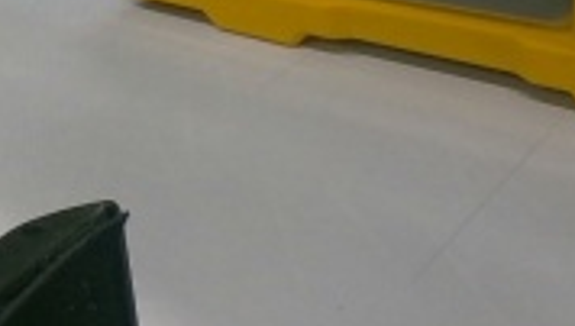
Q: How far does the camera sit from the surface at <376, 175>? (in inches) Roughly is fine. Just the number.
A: 9
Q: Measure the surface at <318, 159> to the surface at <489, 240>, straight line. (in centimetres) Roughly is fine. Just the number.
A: 7
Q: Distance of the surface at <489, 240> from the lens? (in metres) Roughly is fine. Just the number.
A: 0.19
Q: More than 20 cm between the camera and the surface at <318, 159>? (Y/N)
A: Y
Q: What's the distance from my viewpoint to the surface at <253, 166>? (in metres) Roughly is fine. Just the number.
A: 0.25
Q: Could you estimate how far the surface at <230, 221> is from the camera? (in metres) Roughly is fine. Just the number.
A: 0.23
